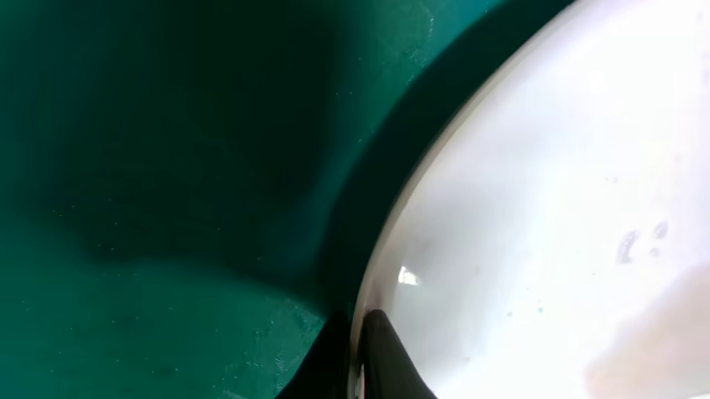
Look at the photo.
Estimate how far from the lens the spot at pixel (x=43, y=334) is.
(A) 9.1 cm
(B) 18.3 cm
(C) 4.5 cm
A
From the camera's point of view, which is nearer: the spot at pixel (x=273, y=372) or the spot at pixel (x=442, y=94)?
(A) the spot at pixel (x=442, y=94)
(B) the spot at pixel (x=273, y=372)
A
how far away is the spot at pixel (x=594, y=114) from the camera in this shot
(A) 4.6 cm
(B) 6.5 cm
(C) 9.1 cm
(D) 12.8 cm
C
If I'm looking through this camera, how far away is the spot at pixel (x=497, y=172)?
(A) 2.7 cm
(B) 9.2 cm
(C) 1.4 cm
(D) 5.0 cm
B
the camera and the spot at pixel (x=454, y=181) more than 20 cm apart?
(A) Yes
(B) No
B
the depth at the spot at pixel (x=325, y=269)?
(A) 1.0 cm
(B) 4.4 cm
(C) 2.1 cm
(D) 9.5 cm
D
